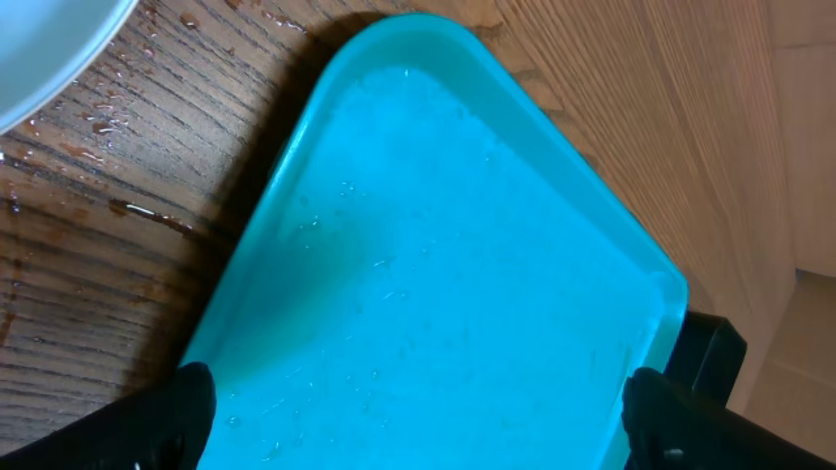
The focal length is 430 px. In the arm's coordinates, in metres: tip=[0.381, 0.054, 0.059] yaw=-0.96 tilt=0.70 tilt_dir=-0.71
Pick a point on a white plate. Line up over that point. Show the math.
White plate: at (56, 31)
Spot straight below the gripper: (294, 289)
Gap right in the picture ≈ -0.050 m
Gap up in the picture ≈ 0.074 m
Picture right, in the arm's axes = (cos(yaw), sin(yaw)) = (cos(-0.96), sin(-0.96)) = (0.574, -0.819)
Picture up, in the arm's axes = (-sin(yaw), cos(yaw)) = (0.819, 0.574)
Move = gap right × picture right + gap up × picture up = -0.050 × (0.574, -0.819) + 0.074 × (0.819, 0.574) = (0.032, 0.083) m
Target = tip + move = (0.381, 0.054) + (0.032, 0.083) = (0.413, 0.137) m
Length of the move = √(0.032² + 0.083²) = 0.089 m
Lined up before the move (within 0.02 m)? 0.089 ≥ 0.02, so no
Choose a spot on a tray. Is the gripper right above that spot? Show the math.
Tray: at (451, 294)
Spot straight below the gripper: (294, 289)
Gap right in the picture ≈ 0.074 m
Gap up in the picture ≈ -0.024 m
Picture right, in the arm's axes = (cos(yaw), sin(yaw)) = (cos(-0.96), sin(-0.96)) = (0.574, -0.819)
Picture up, in the arm's axes = (-sin(yaw), cos(yaw)) = (0.819, 0.574)
Move = gap right × picture right + gap up × picture up = 0.074 × (0.574, -0.819) + (-0.024) × (0.819, 0.574) = (0.023, -0.074) m
Target = tip + move = (0.381, 0.054) + (0.023, -0.074) = (0.404, -0.020) m
Length of the move = √(0.023² + (-0.074)²) = 0.077 m
Lined up (within 0.02 m)? 0.077 ≥ 0.02, so no
